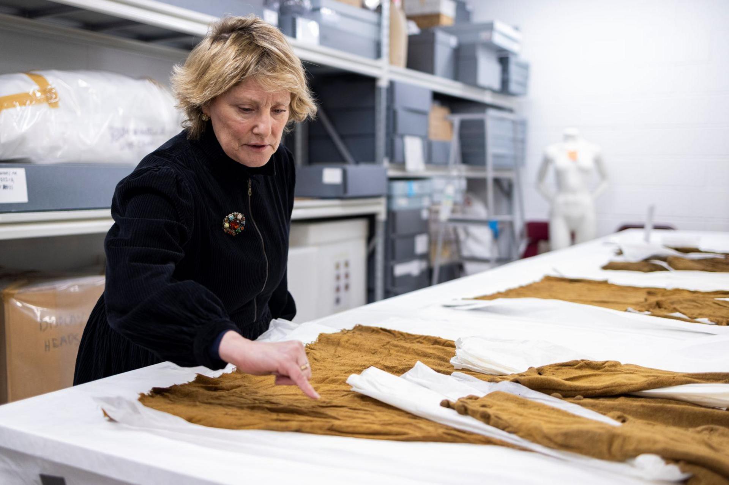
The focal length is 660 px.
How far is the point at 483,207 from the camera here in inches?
197

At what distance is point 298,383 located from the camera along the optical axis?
76cm

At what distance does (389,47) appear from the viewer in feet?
11.8

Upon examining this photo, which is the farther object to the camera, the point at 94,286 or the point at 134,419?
the point at 94,286

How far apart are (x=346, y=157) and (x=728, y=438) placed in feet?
9.88

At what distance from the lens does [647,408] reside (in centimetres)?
80

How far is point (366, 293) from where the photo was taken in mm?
3678

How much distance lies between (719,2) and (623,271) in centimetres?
347

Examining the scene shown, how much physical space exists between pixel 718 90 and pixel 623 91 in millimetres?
634

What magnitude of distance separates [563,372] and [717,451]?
0.30 metres

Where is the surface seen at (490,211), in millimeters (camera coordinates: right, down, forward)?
(795, -193, 4168)

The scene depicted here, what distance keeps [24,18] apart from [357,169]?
151 centimetres

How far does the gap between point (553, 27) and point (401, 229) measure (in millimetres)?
2567

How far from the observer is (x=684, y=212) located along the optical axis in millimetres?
4812

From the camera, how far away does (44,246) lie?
7.57 ft

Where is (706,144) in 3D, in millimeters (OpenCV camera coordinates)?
(2431, -699, 4711)

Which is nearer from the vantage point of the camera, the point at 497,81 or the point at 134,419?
the point at 134,419

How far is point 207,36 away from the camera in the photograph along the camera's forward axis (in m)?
1.09

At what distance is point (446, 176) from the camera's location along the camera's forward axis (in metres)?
4.33

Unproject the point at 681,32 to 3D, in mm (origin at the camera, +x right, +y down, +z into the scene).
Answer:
(2271, -1502, 4738)

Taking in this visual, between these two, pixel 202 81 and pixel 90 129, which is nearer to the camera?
pixel 202 81

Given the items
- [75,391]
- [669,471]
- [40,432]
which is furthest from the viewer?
[75,391]

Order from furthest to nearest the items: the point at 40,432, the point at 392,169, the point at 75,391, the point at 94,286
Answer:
the point at 392,169, the point at 94,286, the point at 75,391, the point at 40,432
